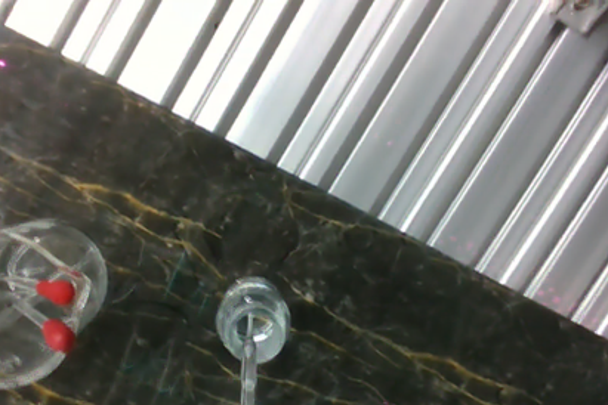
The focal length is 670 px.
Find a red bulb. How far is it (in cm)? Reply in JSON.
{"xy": [56, 290], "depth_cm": 45.1}
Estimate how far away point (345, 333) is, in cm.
47.7
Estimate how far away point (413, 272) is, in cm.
47.3
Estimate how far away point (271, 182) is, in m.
0.466
